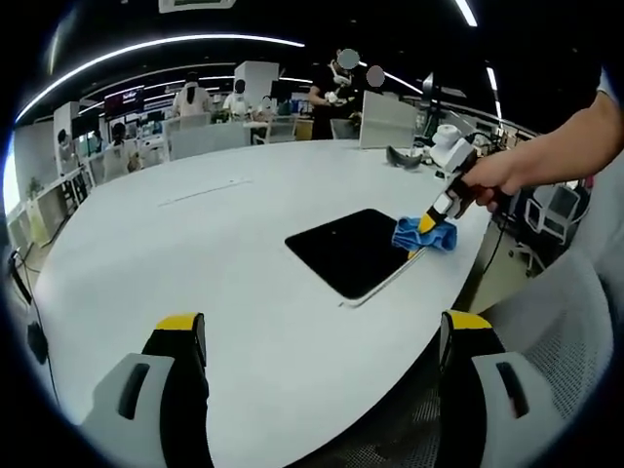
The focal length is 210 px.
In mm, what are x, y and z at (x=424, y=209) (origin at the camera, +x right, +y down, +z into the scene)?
(282, -68, 506)

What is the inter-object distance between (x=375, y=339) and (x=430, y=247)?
0.235 m

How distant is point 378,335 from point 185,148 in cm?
131.0

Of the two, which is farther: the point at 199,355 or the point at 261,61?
the point at 261,61

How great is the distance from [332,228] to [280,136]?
3.345m

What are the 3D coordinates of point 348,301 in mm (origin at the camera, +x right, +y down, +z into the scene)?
(36, 85, 249)

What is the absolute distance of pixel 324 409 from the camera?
138 mm

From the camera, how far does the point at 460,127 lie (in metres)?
3.775

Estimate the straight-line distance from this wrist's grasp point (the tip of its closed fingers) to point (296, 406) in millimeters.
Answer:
108

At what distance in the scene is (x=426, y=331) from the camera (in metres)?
0.209

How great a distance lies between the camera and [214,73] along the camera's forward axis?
3981 mm

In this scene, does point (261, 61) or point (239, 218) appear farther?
point (261, 61)

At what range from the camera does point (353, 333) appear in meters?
0.212

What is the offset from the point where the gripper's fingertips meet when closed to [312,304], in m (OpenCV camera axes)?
(-0.007, 0.037, 0.122)

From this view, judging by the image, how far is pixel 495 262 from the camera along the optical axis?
157.6 cm

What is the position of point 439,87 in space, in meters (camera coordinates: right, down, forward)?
(1.160, -1.431, 1.376)

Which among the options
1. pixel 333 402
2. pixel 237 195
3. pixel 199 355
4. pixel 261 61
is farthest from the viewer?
pixel 261 61

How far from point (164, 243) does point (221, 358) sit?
0.918ft

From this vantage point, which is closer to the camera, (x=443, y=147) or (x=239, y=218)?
(x=443, y=147)

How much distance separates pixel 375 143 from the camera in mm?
1233

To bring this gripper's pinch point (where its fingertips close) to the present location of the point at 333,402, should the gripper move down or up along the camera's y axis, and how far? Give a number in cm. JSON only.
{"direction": "down", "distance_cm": 10.4}

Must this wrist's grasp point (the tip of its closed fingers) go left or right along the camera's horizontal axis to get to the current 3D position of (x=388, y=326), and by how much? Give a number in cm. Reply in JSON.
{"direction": "right", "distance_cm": 8.4}

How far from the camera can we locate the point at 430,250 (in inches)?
13.89

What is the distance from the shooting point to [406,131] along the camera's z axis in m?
1.363

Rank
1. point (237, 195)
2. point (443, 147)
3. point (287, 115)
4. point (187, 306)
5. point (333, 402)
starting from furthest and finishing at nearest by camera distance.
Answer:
point (287, 115) → point (237, 195) → point (443, 147) → point (187, 306) → point (333, 402)

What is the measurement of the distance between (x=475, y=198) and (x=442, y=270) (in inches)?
5.45

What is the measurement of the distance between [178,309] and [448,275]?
0.411 m
